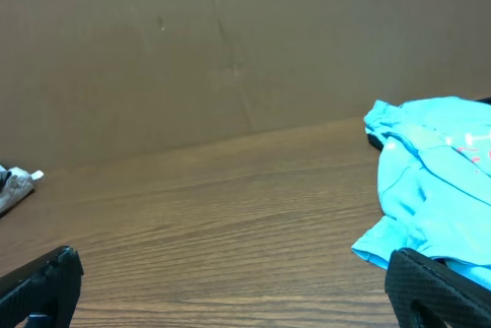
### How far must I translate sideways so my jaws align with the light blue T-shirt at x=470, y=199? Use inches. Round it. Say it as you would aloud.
eight inches right

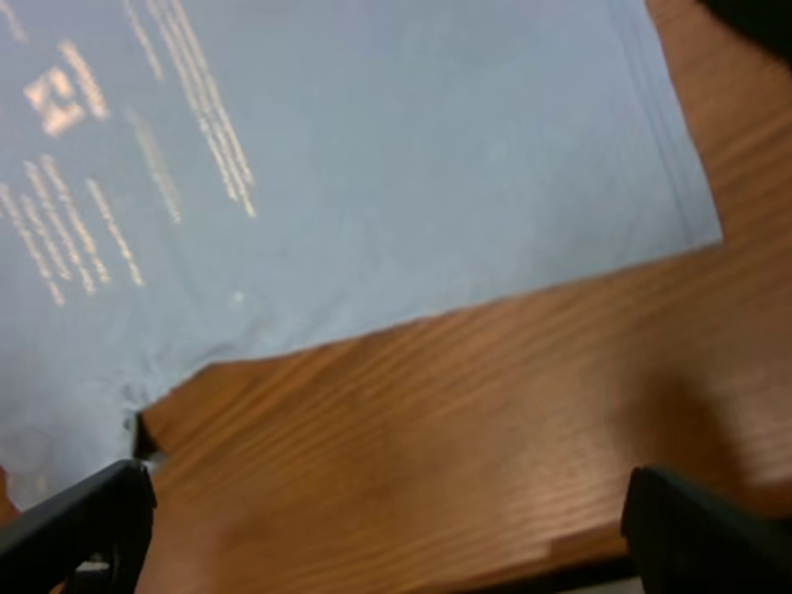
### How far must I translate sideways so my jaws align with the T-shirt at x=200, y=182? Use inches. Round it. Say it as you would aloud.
five inches left

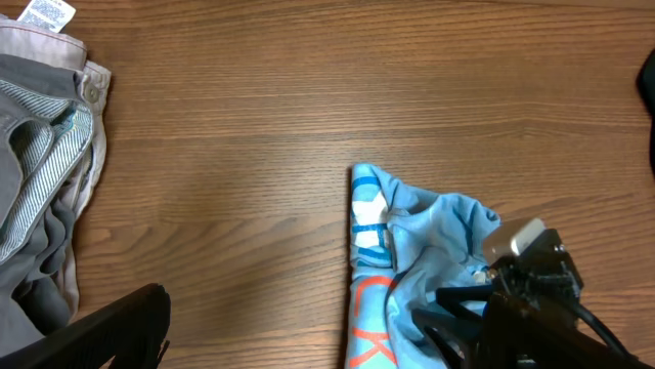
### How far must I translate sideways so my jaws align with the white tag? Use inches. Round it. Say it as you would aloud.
eleven inches left

